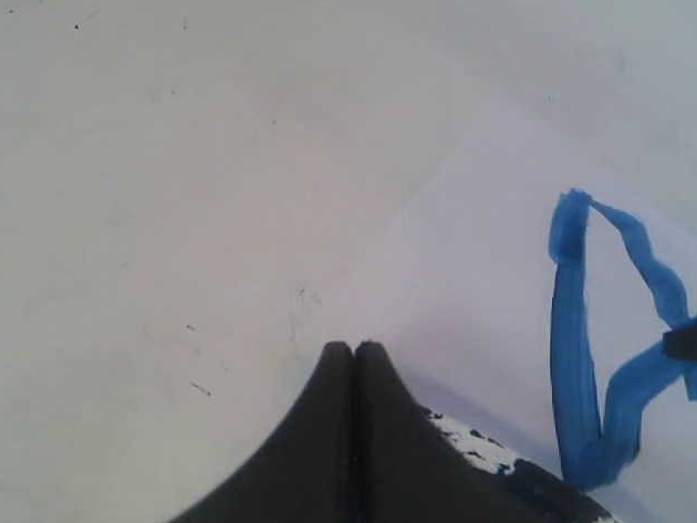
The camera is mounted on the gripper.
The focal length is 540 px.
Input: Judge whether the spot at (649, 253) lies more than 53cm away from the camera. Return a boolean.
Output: False
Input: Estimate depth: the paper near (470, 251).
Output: 34.4cm.
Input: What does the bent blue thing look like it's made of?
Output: Soft fabric or ribbon-like material
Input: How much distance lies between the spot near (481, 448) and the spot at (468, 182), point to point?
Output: 16.2cm.
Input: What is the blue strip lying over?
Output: The blue strip is over a pale, whitish flat area.
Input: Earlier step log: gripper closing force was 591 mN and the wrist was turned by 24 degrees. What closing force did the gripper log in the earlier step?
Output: The gripper logged a closing force of 591 mN.
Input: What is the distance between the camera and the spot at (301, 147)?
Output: 36.1cm.
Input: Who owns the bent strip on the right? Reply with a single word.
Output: Unknown
